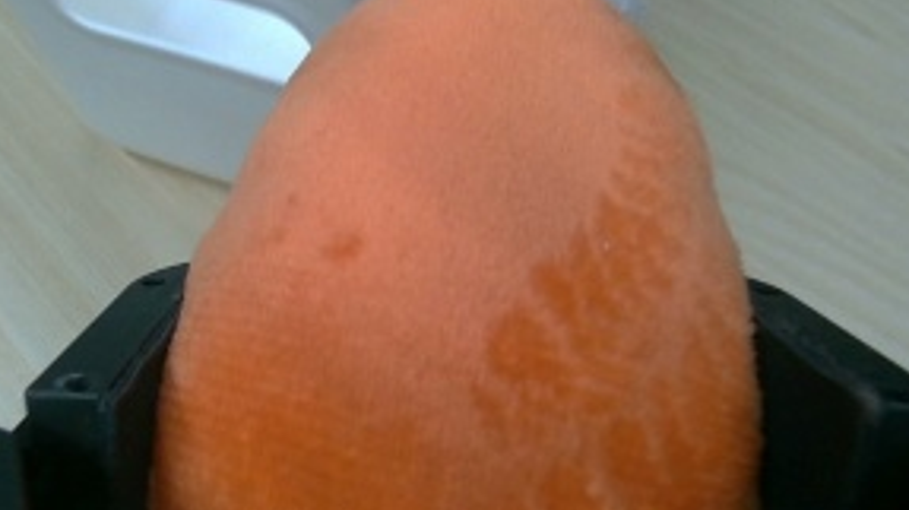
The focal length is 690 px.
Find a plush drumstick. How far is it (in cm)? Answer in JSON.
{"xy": [457, 435], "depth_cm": 6.1}
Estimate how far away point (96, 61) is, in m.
0.227
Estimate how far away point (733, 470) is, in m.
0.068
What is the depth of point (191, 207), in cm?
28.2
